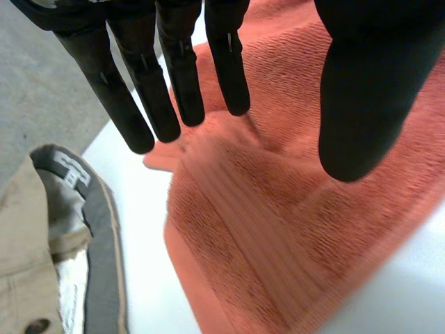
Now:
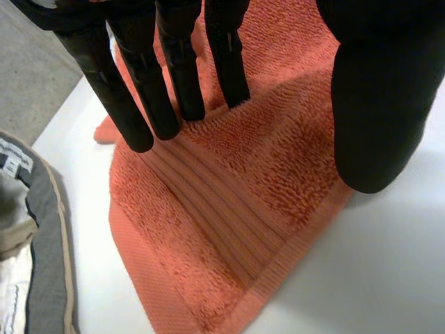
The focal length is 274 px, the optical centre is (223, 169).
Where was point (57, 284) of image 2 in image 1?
[111, 290]
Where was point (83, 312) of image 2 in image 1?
[131, 316]
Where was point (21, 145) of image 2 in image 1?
[81, 161]
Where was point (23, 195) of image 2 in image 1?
[79, 205]
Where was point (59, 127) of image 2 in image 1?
[108, 142]
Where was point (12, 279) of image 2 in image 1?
[70, 278]
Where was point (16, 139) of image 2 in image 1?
[77, 156]
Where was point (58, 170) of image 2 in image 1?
[110, 186]
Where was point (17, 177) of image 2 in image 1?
[74, 188]
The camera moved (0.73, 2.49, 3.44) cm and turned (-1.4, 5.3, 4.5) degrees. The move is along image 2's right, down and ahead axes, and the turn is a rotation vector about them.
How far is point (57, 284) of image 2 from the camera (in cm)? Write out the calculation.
Match in image 1: (111, 290)
Lens distortion: small
Corrected for the turn = (111, 290) rotated by (1.4, -5.3, -4.5) degrees = (92, 297)
Shift in x = 92 - 57 = 35 px
Pixels from centre = 92 - 223 = -131 px
Depth = (focal length * move right - pixels from centre * move ahead) / shift = (274 * 0.73 - (-131) * 3.44) / 35 = (200.02 - (-450.64)) / 35 = 650.66 / 35 = 18.6 cm
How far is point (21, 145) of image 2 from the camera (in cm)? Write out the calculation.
Match in image 1: (81, 161)
Lens distortion: small
Corrected for the turn = (81, 161) rotated by (1.4, -5.3, -4.5) degrees = (47, 166)
Shift in x = 47 - 21 = 26 px
Pixels from centre = 47 - 223 = -176 px
Depth = (focal length * move right - pixels from centre * move ahead) / shift = (274 * 0.73 - (-176) * 3.44) / 26 = (200.02 - (-605.44)) / 26 = 805.46 / 26 = 31.0 cm
